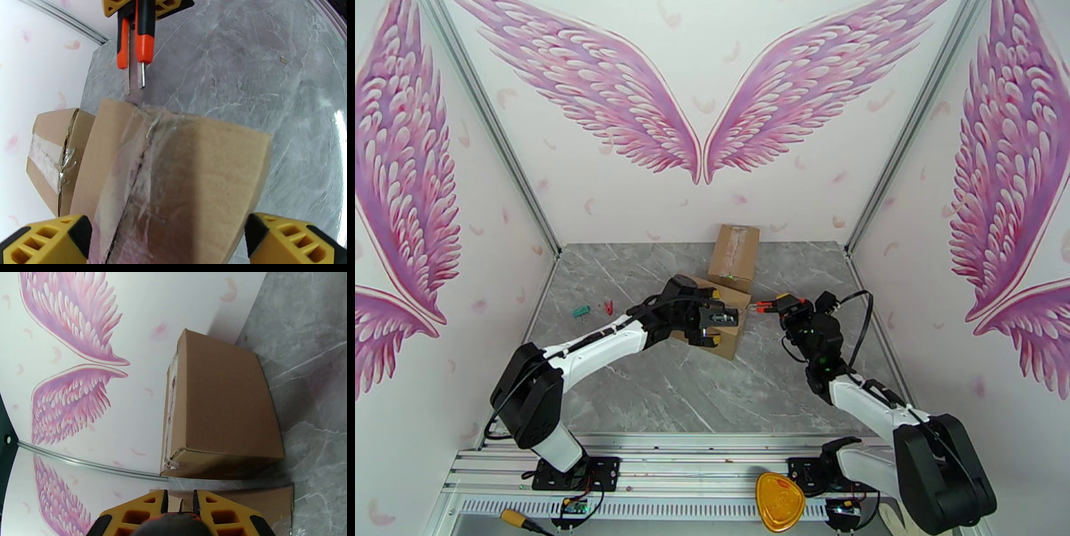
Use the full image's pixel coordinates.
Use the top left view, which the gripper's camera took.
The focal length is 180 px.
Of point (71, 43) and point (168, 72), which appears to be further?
point (71, 43)

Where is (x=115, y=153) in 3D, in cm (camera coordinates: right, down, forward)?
(-3.7, 1.1, 12.1)

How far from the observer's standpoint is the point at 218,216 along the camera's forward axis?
0.078m

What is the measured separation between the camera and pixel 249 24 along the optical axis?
0.861ft

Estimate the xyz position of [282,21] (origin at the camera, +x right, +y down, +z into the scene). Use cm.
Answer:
(20.4, -20.7, 22.4)

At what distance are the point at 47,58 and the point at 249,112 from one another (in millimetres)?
583

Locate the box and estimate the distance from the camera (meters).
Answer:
(182,182), 0.090 meters

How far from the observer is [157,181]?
98 millimetres

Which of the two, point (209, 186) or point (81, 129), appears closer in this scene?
point (209, 186)

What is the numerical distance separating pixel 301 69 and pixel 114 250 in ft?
1.008

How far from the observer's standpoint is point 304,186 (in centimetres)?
17.1

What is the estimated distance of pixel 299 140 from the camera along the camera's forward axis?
188 millimetres

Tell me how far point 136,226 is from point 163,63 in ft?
1.086

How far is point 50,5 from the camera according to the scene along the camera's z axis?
0.392 m

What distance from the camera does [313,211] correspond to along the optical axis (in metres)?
0.153

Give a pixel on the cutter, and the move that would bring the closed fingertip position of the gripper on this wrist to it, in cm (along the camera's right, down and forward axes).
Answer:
(140,47), offset (-2.2, -10.8, 2.2)

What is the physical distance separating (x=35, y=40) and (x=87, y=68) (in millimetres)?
240

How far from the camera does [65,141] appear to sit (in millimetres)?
178

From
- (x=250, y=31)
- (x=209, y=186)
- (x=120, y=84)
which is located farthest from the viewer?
(x=120, y=84)
